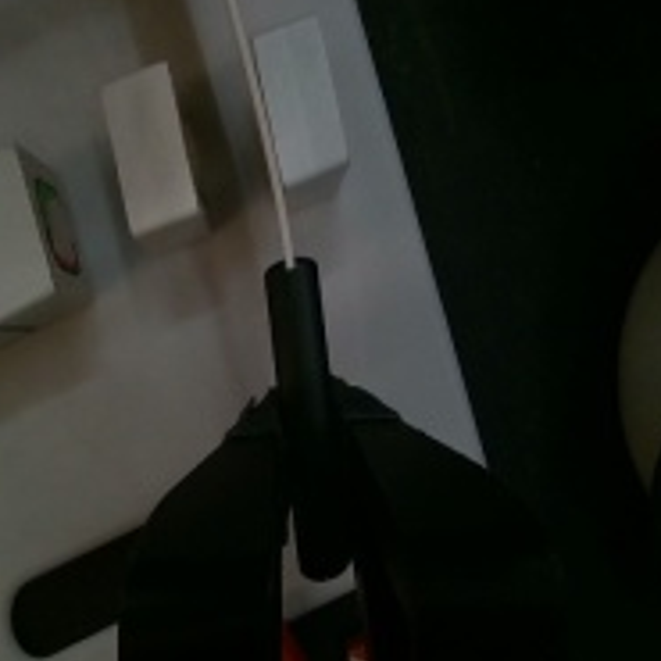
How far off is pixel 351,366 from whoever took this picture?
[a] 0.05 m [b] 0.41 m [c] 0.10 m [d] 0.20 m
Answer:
d
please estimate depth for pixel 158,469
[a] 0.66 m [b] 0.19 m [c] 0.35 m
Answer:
b
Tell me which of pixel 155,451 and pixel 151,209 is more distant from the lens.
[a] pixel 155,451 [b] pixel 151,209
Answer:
a
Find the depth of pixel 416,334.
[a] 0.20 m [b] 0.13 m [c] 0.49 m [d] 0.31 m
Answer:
a
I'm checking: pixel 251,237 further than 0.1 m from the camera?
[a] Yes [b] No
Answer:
a
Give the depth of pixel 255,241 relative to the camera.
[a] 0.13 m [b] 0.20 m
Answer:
b
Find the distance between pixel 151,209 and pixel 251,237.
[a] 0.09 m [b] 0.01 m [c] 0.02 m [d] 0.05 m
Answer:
d
